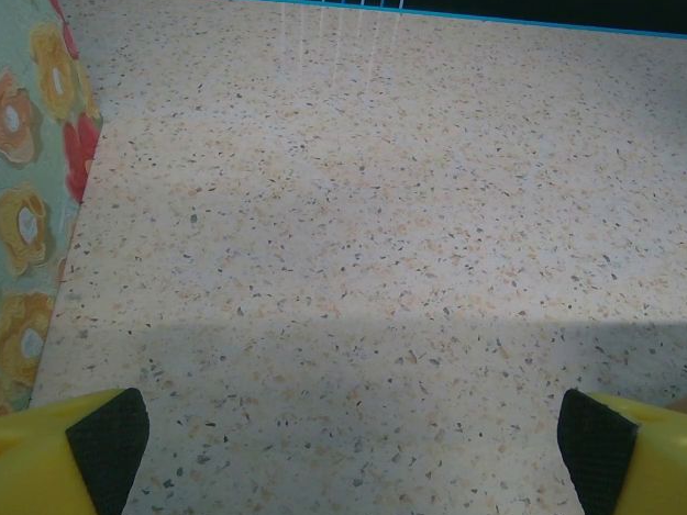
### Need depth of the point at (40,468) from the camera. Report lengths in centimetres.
6.3 centimetres.

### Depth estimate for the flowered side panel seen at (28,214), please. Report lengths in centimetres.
15.6 centimetres.

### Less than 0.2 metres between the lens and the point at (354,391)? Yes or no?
Yes.

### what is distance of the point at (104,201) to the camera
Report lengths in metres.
0.207 metres.

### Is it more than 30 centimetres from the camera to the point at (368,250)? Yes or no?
No.

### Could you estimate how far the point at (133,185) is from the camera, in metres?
0.215 metres.

